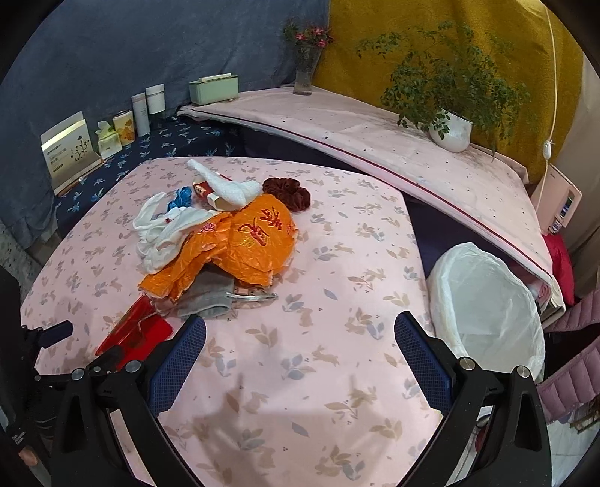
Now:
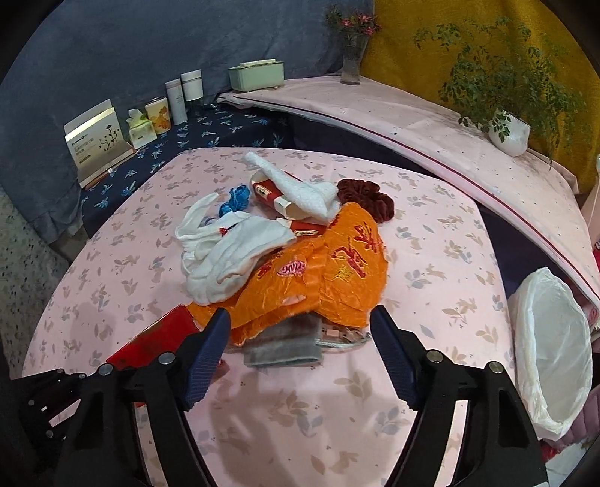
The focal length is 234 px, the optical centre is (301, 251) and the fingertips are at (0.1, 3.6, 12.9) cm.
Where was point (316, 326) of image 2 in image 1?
[229, 284]
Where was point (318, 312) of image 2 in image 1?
[226, 271]
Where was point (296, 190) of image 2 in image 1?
[222, 187]
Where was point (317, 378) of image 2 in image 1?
[232, 328]
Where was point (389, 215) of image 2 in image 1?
[304, 204]
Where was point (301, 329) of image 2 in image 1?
[218, 287]
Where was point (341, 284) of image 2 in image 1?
[243, 249]
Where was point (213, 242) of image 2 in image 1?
[160, 229]
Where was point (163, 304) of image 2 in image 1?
[122, 279]
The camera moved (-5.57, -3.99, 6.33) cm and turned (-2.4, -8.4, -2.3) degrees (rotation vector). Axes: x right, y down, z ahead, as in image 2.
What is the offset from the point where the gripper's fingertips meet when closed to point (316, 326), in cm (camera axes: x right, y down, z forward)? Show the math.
Same point in image 1: (229, 284)
Lens distortion: small
With the camera's turn undone = (229, 284) rotated by (2.4, 8.4, 2.3) degrees = (264, 271)
Shift in y = 271 - 326 = -55 px
Pixels from centre = 271 - 251 = 20 px
Depth = (focal length × move down - pixels from centre × move ahead) / shift = (234 × (-3.99) - 20 × 6.33) / (-55) = (-933.66 - 126.6) / (-55) = -1060.26 / (-55) = 19.3 cm
Right of the camera ≈ 1.3 cm
Down from the camera ≈ 6.4 cm
Offset = (right, down, depth) - fingertips = (1.3, 6.4, 19.3) - (0.1, 3.6, 12.9) = (1.2, 2.8, 6.4) cm
Would closing now pinch that exact spot? no
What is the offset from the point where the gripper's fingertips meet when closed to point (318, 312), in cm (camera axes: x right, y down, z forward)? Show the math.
Same point in image 1: (226, 271)
Lens distortion: small
With the camera's turn undone = (226, 271) rotated by (2.4, 8.4, 2.3) degrees = (262, 258)
Shift in x = 262 - 318 = -56 px
Pixels from centre = 262 - 301 = -39 px
Depth = (focal length × move right - pixels from centre × move ahead) / shift = (234 × (-5.57) - (-39) × 6.33) / (-56) = (-1303.38 - (-246.87)) / (-56) = -1056.51 / (-56) = 18.9 cm
Right of the camera ≈ 1.4 cm
Down from the camera ≈ 5.1 cm
Offset = (right, down, depth) - fingertips = (1.4, 5.1, 18.9) - (0.1, 3.6, 12.9) = (1.3, 1.5, 6.0) cm
Would closing now pinch that exact spot? no
